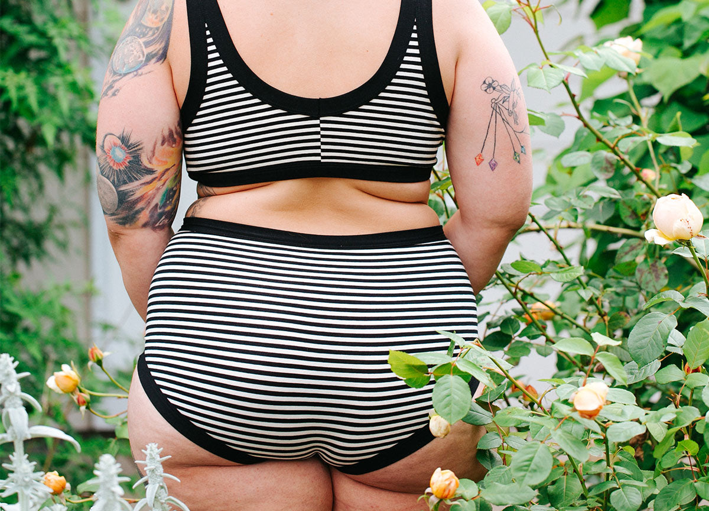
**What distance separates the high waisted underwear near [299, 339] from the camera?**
Depth: 130.8 cm.

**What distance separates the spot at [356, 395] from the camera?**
Depth: 131.1 cm.

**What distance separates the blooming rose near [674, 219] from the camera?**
Depth: 121.5 cm.

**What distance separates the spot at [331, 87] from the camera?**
Depth: 133.1 cm.

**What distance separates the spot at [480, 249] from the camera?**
Depth: 149.1 cm.

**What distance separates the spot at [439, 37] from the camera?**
Depth: 133.9 cm.

